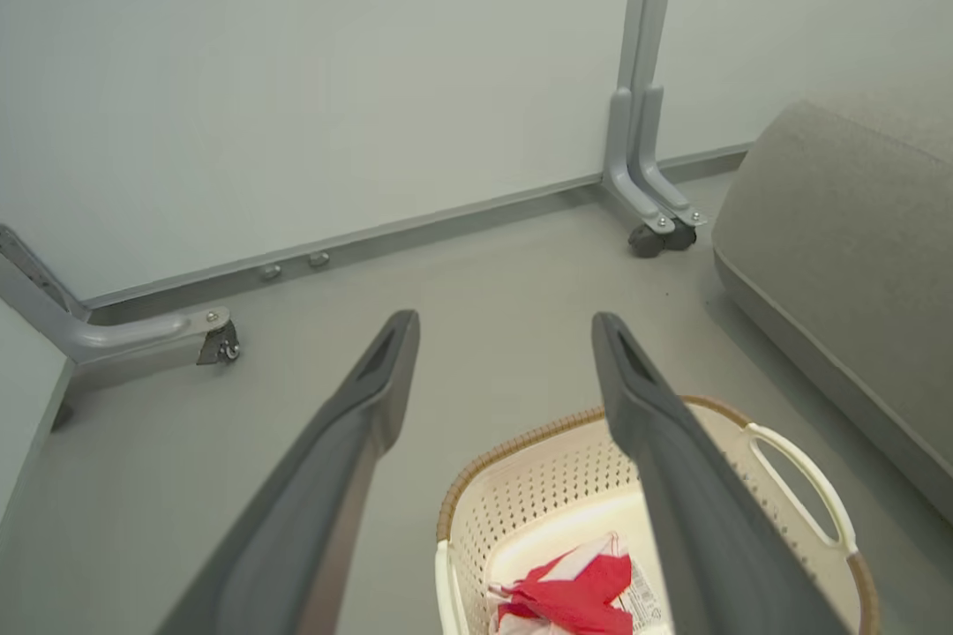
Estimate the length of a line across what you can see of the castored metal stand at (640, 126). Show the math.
Actual size ≈ 36.5 cm
Edges: (624, 34), (662, 249)
Size in the image = √((662 − 624)² + (249 − 34)²) = 218 px
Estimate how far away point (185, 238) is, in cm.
65.8
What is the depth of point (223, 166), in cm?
61.3
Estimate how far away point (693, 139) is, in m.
0.882
